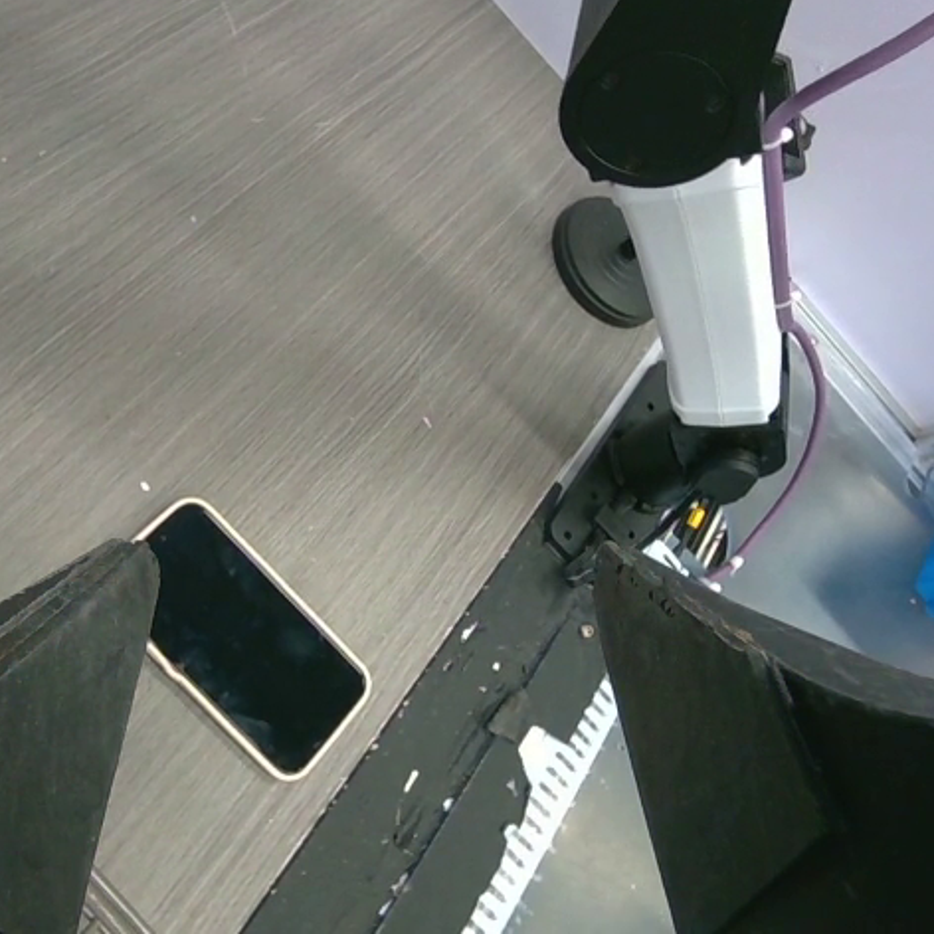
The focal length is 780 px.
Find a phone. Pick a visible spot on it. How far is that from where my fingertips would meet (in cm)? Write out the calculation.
Where the fingertips would meet: at (372, 558), depth ≈ 14.9 cm
Phone: at (236, 638), depth ≈ 40.9 cm
Forward = object depth - fingertip depth = 40.9 - 14.9 = 26.0 cm
Right of the fingertips ≈ -7.7 cm
Down from the fingertips ≈ 7.4 cm
Total distance = √(forward² + right² + down²) = √(26.0² + (-7.7)² + 7.4²) = 28.1 cm
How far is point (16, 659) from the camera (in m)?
0.093
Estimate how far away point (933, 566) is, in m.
0.688
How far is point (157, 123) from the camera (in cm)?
48.4
